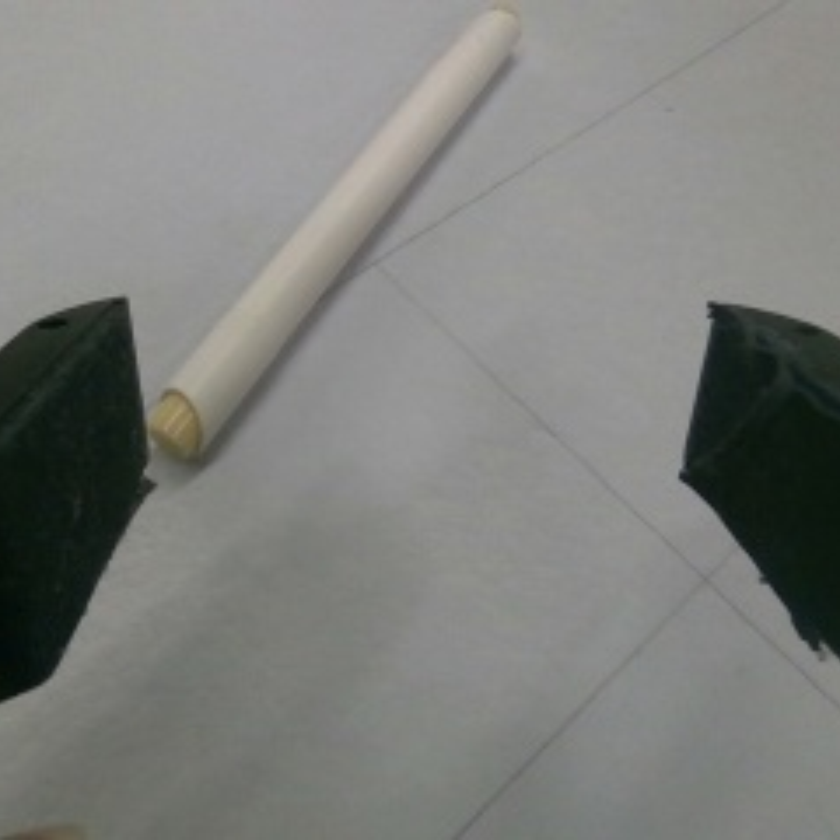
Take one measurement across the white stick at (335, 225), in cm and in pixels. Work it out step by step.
True size ≈ 1.3 cm
Edge pixels: (312, 208), (362, 246)
Apparent size = √((362 − 312)² + (246 − 208)²) = 63 px
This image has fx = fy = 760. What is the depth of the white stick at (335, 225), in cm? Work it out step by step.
Distance from the camera = focal length × true size / apparent size = 760 × 1.3 / 63 = 15.7 cm
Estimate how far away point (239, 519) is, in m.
0.136
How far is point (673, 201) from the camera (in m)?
0.181
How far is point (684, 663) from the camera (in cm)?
12.9
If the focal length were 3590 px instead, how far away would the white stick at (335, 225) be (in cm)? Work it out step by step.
Distance from the camera = focal length × true size / apparent size = 3590 × 1.3 / 63 = 74.1 cm
